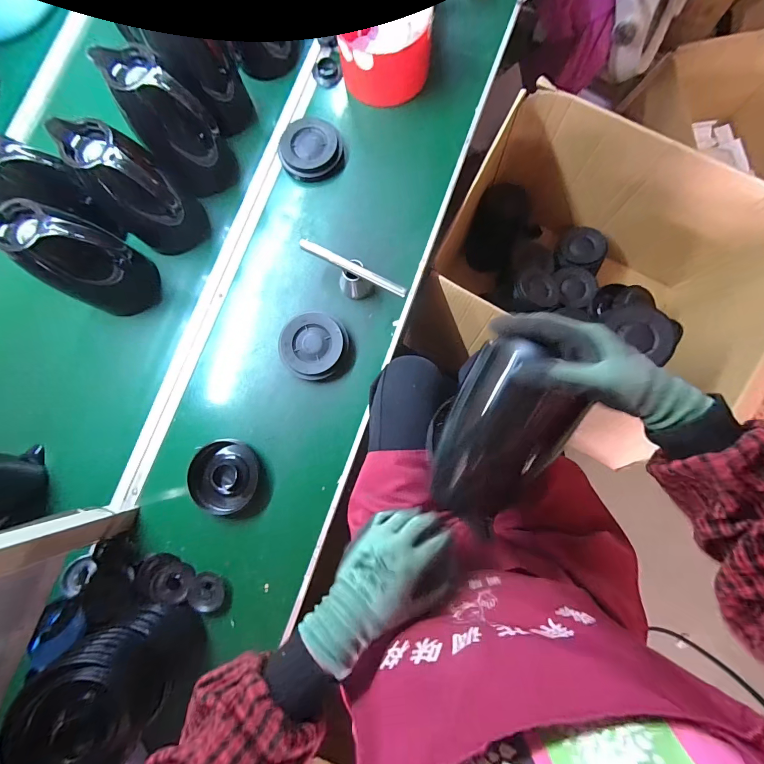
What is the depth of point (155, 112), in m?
0.532
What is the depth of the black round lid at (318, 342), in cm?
61.3
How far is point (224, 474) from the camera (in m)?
0.577
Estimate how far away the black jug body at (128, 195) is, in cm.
57.1
